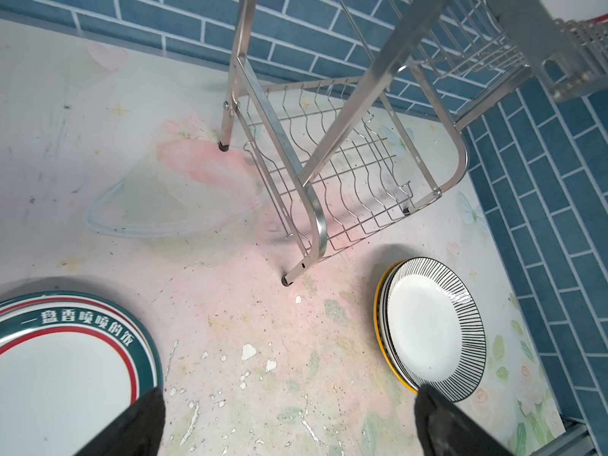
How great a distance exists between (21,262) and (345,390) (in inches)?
16.48

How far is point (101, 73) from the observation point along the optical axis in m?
0.37

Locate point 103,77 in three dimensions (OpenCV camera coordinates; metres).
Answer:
(-0.292, -0.203, 0.367)

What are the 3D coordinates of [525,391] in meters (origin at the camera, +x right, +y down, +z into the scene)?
(0.435, 0.301, 0.510)

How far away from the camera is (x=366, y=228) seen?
1.572 feet

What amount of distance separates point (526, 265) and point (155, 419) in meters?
0.81

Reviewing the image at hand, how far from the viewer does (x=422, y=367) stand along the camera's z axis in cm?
39.8

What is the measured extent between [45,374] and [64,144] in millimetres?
254

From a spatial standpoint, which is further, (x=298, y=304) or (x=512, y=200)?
(x=512, y=200)

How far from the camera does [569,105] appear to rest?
22.58 inches

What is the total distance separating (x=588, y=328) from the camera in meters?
0.55

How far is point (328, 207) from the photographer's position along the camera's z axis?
0.46 metres

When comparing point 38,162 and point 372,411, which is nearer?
point 38,162

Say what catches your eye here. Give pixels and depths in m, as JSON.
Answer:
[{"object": "black-striped plate", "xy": [435, 323], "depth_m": 0.438}, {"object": "flat green-banded plate", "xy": [32, 374], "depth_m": 0.222}]

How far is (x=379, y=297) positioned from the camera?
389mm

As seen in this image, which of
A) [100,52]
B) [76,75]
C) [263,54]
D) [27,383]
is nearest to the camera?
[27,383]

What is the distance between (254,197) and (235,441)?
303mm

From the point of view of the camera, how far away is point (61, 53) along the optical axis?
1.164ft
